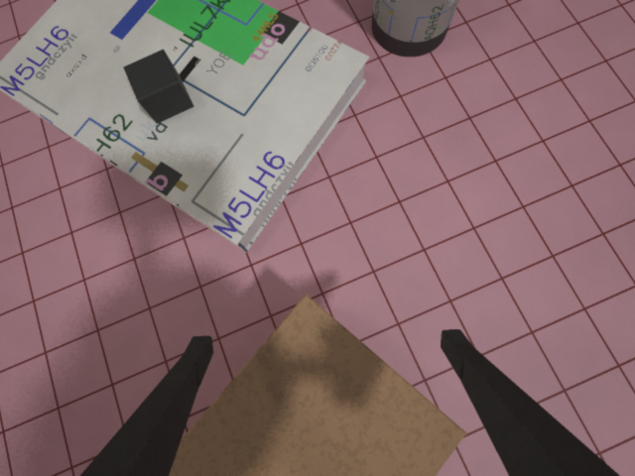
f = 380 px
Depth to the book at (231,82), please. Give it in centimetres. 25.1 centimetres.
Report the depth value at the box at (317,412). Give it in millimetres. 156 millimetres.
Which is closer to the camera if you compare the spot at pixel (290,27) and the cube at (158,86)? The cube at (158,86).
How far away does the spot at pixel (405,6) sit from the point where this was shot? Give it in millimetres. 238 millimetres.
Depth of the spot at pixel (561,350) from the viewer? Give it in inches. 8.9 inches.
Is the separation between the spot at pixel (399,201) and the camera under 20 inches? Yes.
